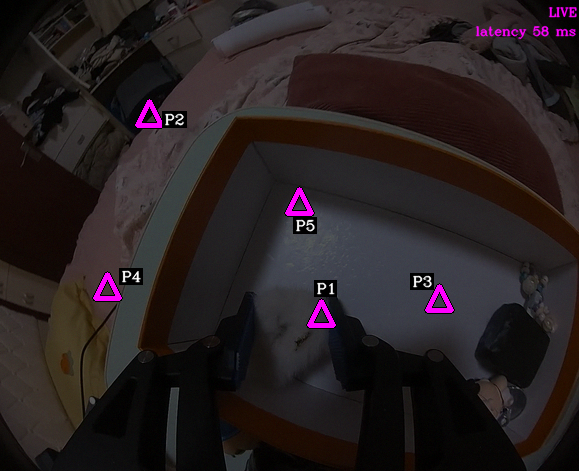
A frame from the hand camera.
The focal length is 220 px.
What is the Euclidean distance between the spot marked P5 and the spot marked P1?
About 7.0 cm.

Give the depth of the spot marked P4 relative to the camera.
About 40.5 cm.

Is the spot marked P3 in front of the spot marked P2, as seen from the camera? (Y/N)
Y.

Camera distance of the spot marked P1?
About 11.4 cm.

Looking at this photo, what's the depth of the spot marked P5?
About 14.0 cm.

